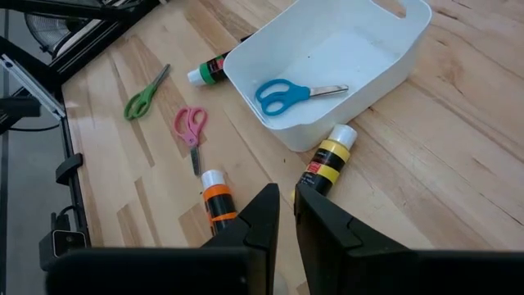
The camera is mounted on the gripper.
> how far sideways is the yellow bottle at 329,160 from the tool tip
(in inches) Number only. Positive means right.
2.3
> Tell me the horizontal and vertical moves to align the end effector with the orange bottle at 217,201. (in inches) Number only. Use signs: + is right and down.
[-2.5, 4.2]
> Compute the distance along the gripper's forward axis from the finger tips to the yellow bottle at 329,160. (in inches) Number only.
6.3
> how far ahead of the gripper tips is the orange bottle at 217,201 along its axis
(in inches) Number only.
6.7
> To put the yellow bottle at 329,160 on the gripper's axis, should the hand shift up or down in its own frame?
down
